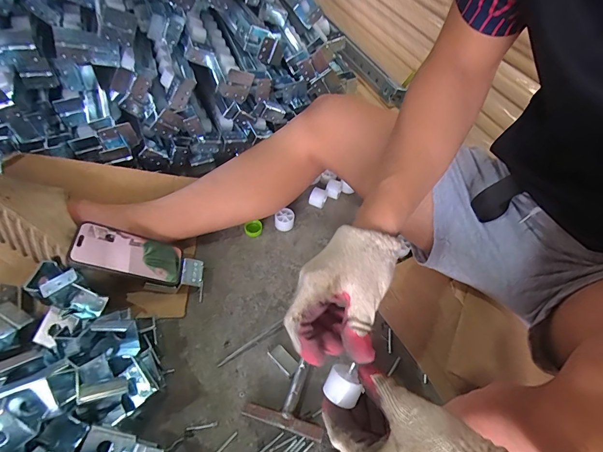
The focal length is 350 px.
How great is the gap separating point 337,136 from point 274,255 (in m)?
0.225

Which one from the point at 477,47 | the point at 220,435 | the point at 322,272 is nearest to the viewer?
the point at 322,272

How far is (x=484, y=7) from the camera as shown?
0.322 m

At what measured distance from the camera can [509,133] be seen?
446mm

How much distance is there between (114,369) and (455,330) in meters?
0.475

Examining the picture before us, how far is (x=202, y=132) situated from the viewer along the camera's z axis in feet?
2.121

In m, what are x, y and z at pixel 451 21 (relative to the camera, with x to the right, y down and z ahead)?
(0.162, -0.222, 0.382)

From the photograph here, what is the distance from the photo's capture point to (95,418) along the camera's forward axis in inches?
15.52

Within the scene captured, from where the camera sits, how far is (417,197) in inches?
14.90

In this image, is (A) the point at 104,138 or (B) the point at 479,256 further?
(A) the point at 104,138

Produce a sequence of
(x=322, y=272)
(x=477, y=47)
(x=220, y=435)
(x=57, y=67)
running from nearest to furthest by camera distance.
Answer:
(x=322, y=272) → (x=477, y=47) → (x=220, y=435) → (x=57, y=67)

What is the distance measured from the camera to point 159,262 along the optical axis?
0.528 metres

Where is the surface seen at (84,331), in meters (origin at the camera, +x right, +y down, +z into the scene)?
(-0.273, 0.133, 0.443)

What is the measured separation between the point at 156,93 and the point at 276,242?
13.36 inches

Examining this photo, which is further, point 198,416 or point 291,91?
point 291,91

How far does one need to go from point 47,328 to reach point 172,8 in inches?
21.30

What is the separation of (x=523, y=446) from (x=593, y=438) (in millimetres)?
117

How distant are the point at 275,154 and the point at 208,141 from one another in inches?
6.54

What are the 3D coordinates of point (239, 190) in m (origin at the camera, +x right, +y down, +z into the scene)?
(-0.099, -0.057, 0.562)

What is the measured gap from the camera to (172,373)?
481 millimetres

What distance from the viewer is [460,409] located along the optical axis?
39.5cm

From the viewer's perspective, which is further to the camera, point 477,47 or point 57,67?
point 57,67

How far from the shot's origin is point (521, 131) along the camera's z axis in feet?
1.401
